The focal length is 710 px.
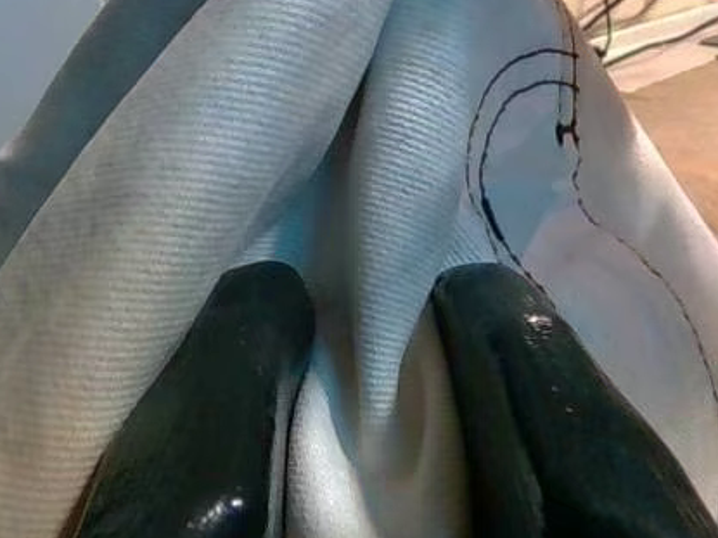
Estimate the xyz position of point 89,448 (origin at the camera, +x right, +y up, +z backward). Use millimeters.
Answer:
(-26, -17, -68)

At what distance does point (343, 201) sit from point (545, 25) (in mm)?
59

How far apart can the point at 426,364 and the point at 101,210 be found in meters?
0.042

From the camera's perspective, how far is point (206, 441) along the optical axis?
0.063 m

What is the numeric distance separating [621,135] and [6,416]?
123mm

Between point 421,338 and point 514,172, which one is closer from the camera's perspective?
point 421,338

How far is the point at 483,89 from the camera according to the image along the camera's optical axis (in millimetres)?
113

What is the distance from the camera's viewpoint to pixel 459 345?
3.29 inches

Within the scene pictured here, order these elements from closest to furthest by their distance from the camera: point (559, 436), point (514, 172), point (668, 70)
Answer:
point (559, 436)
point (514, 172)
point (668, 70)

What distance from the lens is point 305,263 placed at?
0.310ft

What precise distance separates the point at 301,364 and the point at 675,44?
109.4 centimetres

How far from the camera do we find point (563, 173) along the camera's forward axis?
0.134 m

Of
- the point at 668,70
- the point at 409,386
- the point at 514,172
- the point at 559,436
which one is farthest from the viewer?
the point at 668,70

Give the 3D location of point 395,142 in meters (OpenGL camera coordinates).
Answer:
(0.005, 0.017, -0.092)

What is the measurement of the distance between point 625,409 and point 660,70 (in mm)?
974

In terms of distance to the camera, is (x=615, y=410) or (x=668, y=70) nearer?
(x=615, y=410)

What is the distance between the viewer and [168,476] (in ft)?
0.199

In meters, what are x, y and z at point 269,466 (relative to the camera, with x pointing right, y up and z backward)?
(-0.008, -0.018, -0.065)

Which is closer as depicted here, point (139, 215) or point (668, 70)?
point (139, 215)

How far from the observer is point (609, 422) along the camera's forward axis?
66 millimetres

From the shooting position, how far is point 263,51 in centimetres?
8.0

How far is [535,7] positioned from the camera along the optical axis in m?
0.123

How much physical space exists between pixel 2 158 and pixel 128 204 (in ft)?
0.183
